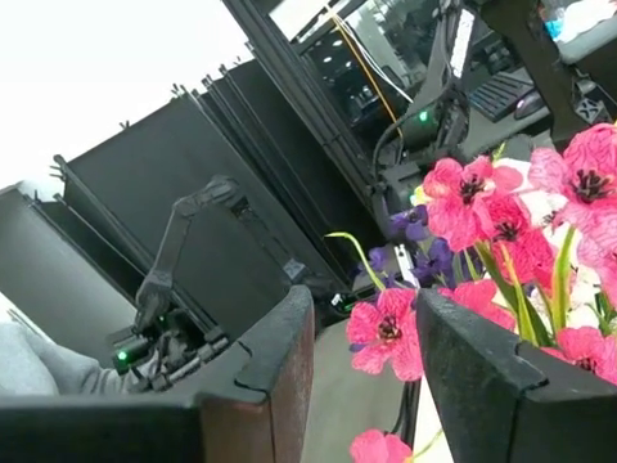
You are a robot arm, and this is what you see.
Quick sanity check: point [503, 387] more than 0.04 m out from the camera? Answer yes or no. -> yes
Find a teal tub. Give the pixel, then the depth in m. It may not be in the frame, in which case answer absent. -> absent
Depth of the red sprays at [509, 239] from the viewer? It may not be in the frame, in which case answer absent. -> 0.16 m
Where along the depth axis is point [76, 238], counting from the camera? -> 2.71 m
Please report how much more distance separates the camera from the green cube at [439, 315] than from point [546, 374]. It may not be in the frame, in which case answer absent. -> absent
